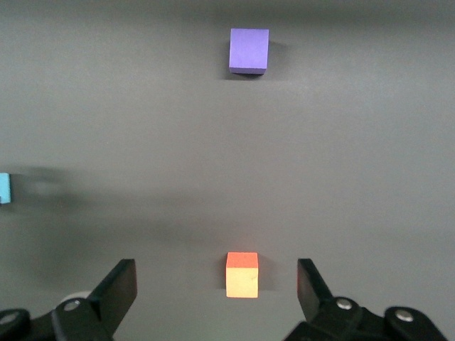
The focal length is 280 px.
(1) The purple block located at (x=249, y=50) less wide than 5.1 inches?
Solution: Yes
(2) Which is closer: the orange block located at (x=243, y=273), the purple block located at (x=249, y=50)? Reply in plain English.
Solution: I'd say the purple block.
